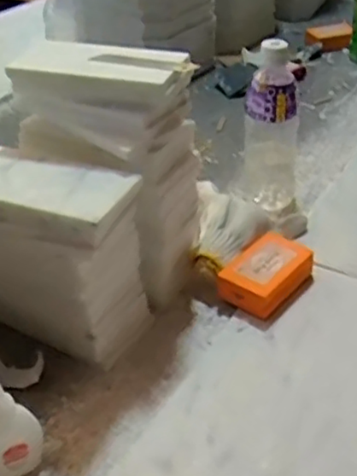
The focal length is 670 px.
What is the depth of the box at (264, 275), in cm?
69.5
